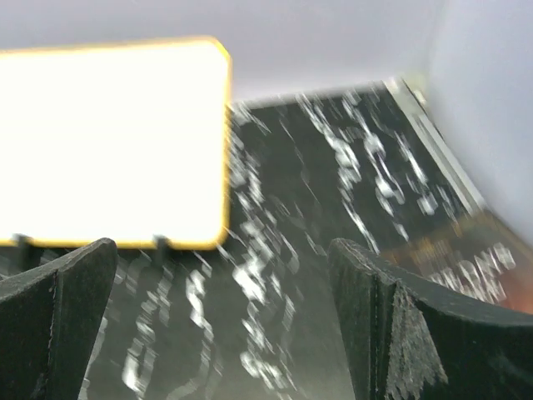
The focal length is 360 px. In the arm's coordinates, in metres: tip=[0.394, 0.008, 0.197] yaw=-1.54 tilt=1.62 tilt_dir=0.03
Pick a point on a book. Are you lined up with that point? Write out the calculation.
Book: pixel (472, 257)
Where the gripper would land, going straight down: (253, 381)
Offset right in the picture: about 0.202 m
Offset up in the picture: about 0.089 m
Picture right, in the arm's axes = (cos(yaw), sin(yaw)) = (cos(-1.54), sin(-1.54)) = (0.031, -1.000)
Picture up, in the arm's axes = (-sin(yaw), cos(yaw)) = (1.000, 0.031)
Move = offset right * picture right + offset up * picture up = 0.202 * (0.031, -1.000) + 0.089 * (1.000, 0.031) = (0.095, -0.199) m
Goal = tip + move = (0.394, 0.008) + (0.095, -0.199) = (0.489, -0.191) m
Length of the move = sqrt(0.095^2 + (-0.199)^2) = 0.221 m
Lined up (within 0.02 m)? 0.221 >= 0.02, so no
